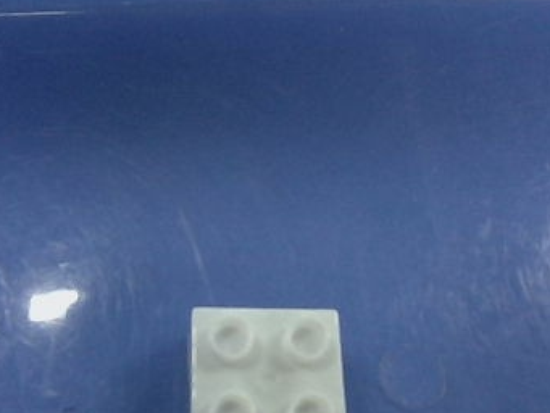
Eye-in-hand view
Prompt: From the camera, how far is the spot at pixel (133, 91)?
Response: Around 208 millimeters.

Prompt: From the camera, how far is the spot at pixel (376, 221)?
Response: Around 199 millimeters.

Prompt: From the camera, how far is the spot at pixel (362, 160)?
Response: Around 207 millimeters.

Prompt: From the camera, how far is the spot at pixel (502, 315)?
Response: Around 192 millimeters.

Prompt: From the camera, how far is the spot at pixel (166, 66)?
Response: Around 213 millimeters.

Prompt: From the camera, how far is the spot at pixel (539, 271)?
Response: Around 199 millimeters.

